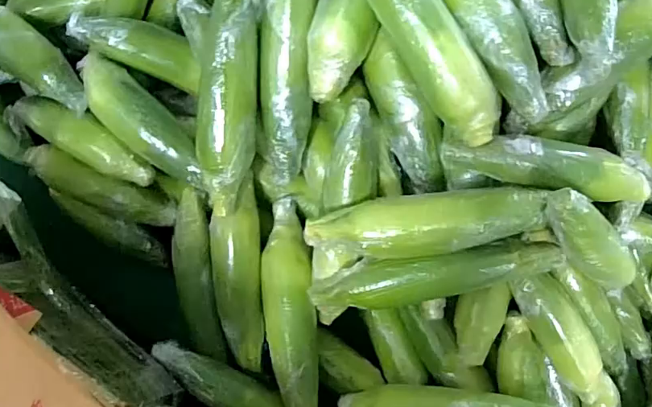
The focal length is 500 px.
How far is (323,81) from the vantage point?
1.515 feet

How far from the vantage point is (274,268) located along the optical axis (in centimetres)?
53.0

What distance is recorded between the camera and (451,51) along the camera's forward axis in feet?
1.281

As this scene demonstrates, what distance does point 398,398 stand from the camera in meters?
0.492

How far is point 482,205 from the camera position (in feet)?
1.380

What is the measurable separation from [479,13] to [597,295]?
0.354 meters

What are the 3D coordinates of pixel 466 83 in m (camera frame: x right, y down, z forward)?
(0.110, -0.102, 0.396)

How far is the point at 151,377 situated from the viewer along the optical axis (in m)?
0.497

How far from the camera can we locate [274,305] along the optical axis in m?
0.521

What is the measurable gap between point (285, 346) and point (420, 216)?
0.670 feet

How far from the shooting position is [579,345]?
475mm

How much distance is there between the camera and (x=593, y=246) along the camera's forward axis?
410 mm

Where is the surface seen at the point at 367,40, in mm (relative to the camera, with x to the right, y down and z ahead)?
(31, -157, 461)

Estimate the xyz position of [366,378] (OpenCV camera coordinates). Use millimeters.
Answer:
(43, 202, 553)
